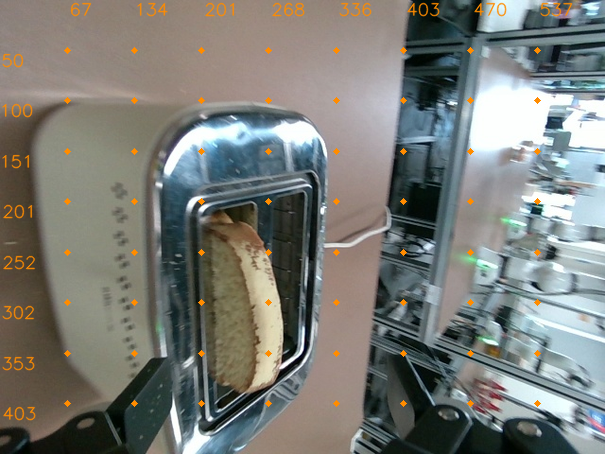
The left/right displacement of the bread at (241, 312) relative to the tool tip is 0.025m to the left.
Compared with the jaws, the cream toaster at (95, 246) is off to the left.
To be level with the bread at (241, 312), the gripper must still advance 0.044m.
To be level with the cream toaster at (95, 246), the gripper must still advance 0.059m.
